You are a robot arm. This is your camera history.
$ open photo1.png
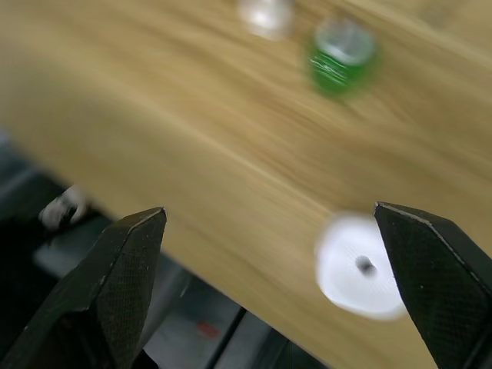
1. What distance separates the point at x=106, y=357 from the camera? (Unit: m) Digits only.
0.063
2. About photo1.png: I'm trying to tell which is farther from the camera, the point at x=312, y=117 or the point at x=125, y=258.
point at x=312, y=117
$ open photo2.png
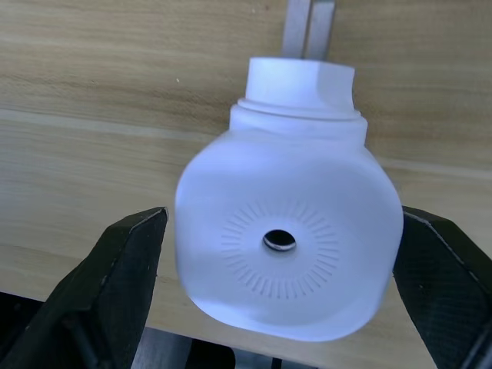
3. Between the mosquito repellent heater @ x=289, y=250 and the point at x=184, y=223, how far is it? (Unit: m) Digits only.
0.028
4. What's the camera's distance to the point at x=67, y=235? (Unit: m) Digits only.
0.151
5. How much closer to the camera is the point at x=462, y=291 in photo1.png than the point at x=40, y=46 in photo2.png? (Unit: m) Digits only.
0.052
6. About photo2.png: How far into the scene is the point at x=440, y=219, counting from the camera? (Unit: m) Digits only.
0.078
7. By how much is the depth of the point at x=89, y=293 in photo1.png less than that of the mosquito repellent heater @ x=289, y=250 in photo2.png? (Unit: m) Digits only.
0.020
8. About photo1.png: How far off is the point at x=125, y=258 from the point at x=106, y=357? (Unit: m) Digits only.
0.021
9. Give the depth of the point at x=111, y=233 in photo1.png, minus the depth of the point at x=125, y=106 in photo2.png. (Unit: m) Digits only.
-0.040
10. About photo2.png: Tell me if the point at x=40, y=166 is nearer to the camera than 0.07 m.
no
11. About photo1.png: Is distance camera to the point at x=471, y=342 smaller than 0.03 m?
no
